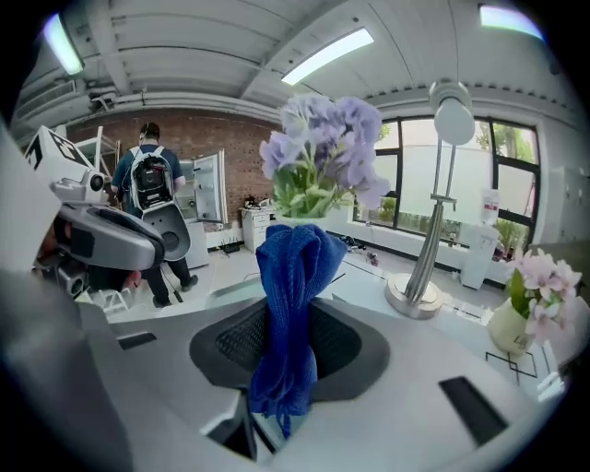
Please tell me whether point x=400, y=136 or the cloth @ x=291, y=293 is farther from the camera. Answer: Point x=400, y=136 sits farther back.
Compute the depth of point x=222, y=129 in camera coordinates. Answer: About 1.97 meters.
distance from camera to point x=305, y=295? Answer: Looks like 0.09 meters.
Give the depth of point x=407, y=159 relative to the camera. Answer: Looks like 1.93 meters.
How far back from the lens is point x=312, y=259? Answer: 0.09 meters or so.
1 meter — is point x=232, y=255 closer than that to the camera? True or false? Answer: false
Estimate how far from the lens point x=401, y=252 is. Answer: Somewhere near 2.08 meters.
